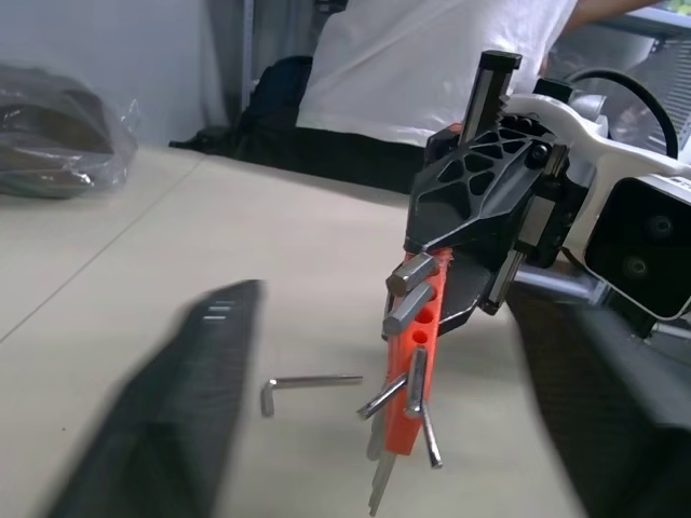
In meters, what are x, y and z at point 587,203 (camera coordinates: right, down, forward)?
(0.092, -0.022, 0.162)

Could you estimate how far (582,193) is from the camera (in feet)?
0.50

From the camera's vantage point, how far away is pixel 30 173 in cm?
41.3

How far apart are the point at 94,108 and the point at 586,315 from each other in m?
0.57

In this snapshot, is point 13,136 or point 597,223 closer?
point 597,223

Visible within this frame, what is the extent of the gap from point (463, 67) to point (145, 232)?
18.75 inches

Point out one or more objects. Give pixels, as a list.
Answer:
- loose key [307,381]

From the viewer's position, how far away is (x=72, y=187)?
0.44 m

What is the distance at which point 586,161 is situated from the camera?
160mm

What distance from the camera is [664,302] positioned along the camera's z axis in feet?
0.48

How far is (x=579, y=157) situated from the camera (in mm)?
160

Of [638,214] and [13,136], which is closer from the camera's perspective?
[638,214]

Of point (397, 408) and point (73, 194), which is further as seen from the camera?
point (73, 194)

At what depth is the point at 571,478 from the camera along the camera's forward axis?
73mm

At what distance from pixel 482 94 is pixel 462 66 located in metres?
0.50

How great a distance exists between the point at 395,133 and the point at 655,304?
19.78 inches

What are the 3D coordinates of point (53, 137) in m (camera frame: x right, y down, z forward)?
(-0.302, -0.126, 0.432)

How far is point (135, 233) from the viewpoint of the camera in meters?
0.42
